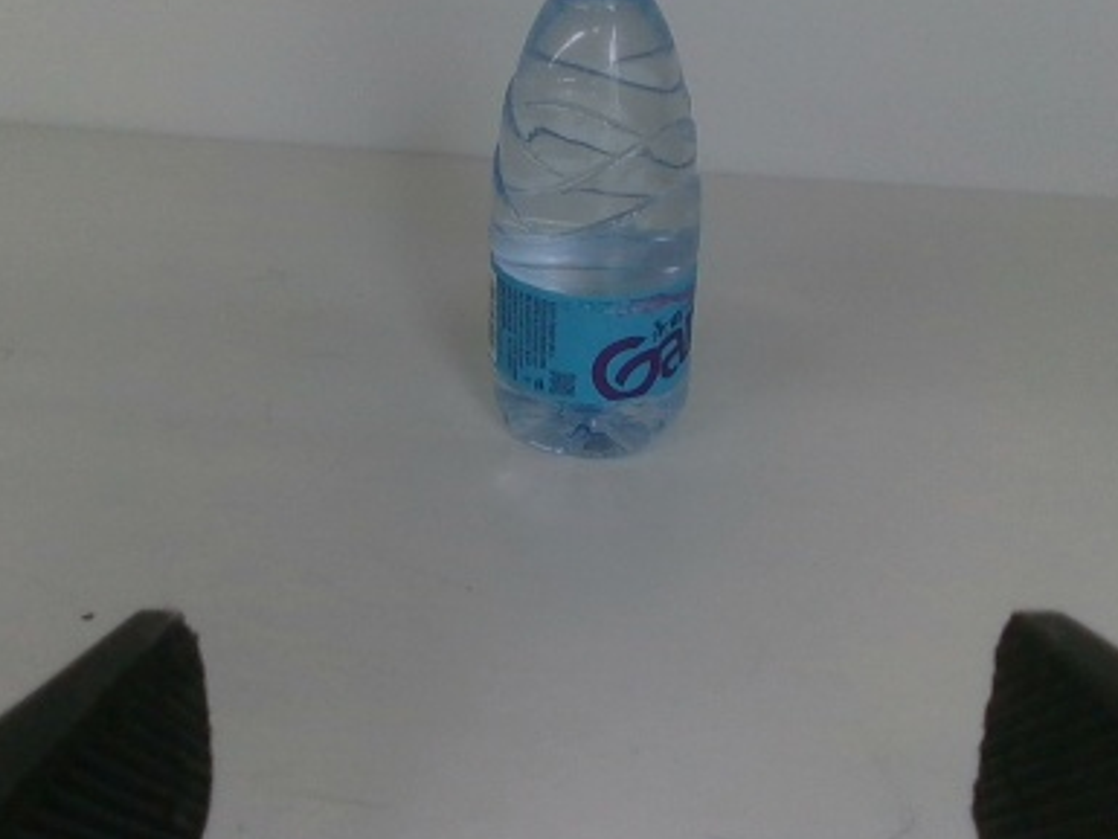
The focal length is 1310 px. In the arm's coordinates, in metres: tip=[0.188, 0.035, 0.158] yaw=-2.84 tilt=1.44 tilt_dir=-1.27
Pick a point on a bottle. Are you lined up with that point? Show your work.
Bottle: pixel (596, 227)
Where the gripper would land if lowered straight down: below the picture
Error right in the picture: about 0.011 m
Error up in the picture: about 0.265 m
Picture right, in the arm's axes = (cos(yaw), sin(yaw)) = (cos(-2.84), sin(-2.84)) = (-0.955, -0.297)
Picture up, in the arm's axes = (-sin(yaw), cos(yaw)) = (0.297, -0.955)
Move = error right * picture right + error up * picture up = 0.011 * (-0.955, -0.297) + 0.265 * (0.297, -0.955) = (0.068, -0.256) m
Goal = tip + move = (0.188, 0.035) + (0.068, -0.256) = (0.256, -0.221) m
Length of the move = sqrt(0.068^2 + (-0.256)^2) = 0.265 m
Lined up (within 0.02 m)? 0.265 >= 0.02, so no
